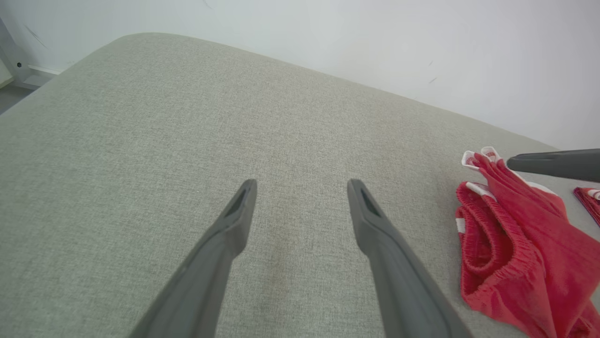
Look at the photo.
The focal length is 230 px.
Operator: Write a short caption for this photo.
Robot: A gripper reaches over a grey surface with crumpled red fabric at the right.
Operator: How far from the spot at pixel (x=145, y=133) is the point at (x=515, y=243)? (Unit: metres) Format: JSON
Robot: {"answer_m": 0.331}
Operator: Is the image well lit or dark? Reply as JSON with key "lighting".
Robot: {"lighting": "well lit"}
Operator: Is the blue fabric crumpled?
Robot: It's crumpled, but red, not blue.
